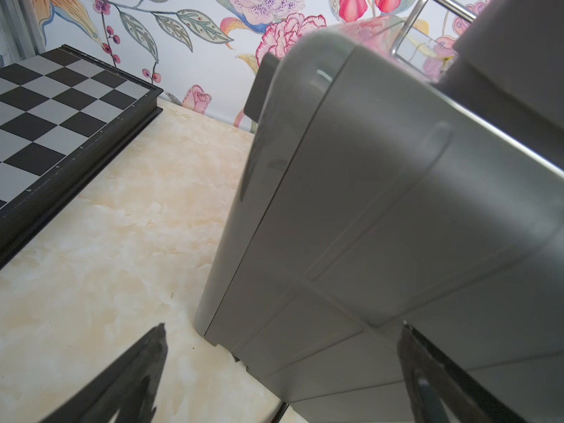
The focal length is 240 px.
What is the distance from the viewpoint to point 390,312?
0.10m

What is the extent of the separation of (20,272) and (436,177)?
33.4 cm

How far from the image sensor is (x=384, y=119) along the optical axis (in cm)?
6.6

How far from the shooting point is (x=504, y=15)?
2.38 inches

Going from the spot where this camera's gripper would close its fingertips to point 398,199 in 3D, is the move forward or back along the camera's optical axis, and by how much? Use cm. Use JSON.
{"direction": "back", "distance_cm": 2.2}

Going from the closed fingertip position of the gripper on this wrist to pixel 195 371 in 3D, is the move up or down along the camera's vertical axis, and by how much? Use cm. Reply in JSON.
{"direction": "down", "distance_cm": 9.5}

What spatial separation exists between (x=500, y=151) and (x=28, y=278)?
343 millimetres

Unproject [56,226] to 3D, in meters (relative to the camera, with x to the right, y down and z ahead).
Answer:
(-0.242, 0.014, 0.257)

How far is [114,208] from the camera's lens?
29.2 centimetres

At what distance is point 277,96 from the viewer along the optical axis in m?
0.08

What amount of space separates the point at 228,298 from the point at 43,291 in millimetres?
192

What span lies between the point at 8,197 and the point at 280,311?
0.901 feet

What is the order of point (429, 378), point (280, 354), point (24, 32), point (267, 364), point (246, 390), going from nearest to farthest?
point (429, 378)
point (280, 354)
point (267, 364)
point (246, 390)
point (24, 32)

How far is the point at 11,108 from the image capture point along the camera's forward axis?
27.5cm

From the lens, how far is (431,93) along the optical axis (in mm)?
65

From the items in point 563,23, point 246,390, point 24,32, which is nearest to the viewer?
point 563,23

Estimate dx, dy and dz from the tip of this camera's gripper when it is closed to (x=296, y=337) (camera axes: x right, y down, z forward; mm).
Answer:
(9, 28, 58)

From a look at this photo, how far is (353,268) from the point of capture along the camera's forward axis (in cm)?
9.9

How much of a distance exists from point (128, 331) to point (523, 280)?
0.28 metres

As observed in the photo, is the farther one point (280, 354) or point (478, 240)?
point (280, 354)

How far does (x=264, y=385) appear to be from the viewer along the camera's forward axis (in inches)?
9.45

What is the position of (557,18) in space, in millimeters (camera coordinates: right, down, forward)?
(66, -43, 55)

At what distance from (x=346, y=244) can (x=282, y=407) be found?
22.6 cm

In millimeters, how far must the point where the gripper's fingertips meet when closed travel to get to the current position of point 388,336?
53

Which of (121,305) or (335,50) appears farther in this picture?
(121,305)

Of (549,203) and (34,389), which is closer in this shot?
(549,203)

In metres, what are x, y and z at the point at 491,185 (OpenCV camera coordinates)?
(0.057, -0.007, 0.064)
